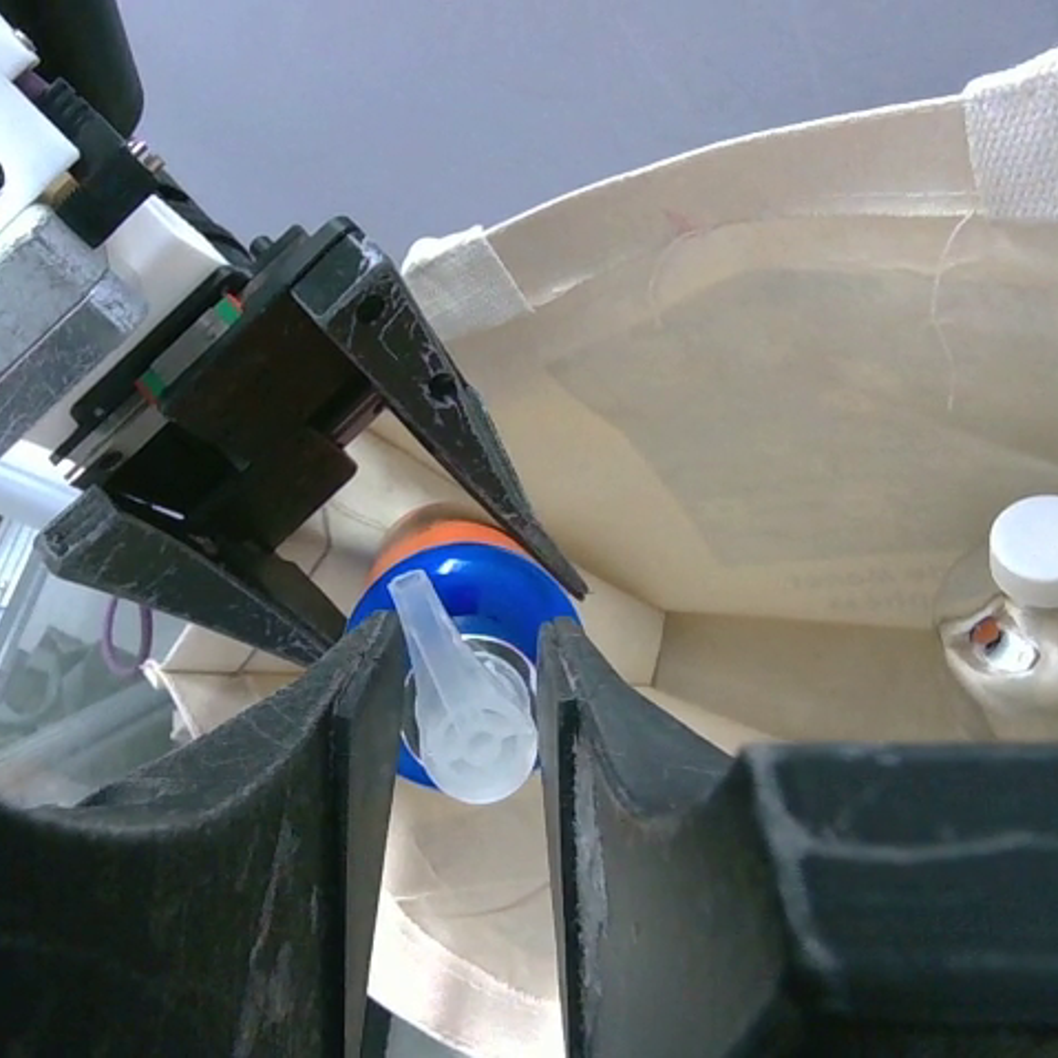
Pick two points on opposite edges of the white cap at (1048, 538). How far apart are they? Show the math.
Actual size ≈ 3.4 cm
Edges: (1048, 495), (1048, 606)
Size in the image = 606 - 495 = 111 px
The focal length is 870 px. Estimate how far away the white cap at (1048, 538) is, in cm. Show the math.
Depth = focal length × actual size / size in the image = 870 × 3.4 / 111 = 26.6 cm
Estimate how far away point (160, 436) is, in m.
0.216
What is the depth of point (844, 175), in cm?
21.8
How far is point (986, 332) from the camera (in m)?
0.242
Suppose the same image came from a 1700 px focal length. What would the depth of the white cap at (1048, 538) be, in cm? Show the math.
Depth = focal length × actual size / size in the image = 1700 × 3.4 / 111 = 52.1 cm
